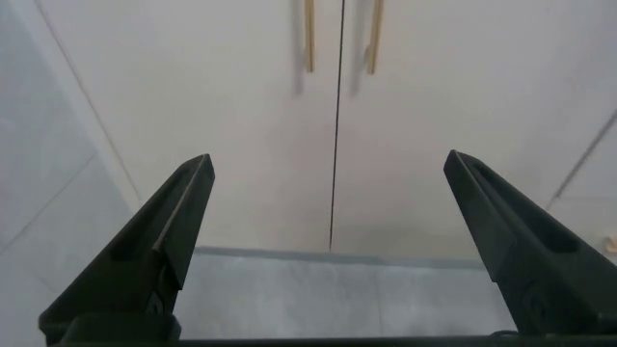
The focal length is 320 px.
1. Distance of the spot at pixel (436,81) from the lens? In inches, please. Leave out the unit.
16.9
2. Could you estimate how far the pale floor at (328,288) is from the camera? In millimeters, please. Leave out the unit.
808
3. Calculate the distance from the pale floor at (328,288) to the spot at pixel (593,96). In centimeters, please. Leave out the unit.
65.2
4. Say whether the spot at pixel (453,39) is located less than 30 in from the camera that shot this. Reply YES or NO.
YES
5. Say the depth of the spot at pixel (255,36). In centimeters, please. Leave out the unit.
40.5
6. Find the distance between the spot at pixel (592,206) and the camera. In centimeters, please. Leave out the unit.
57.7
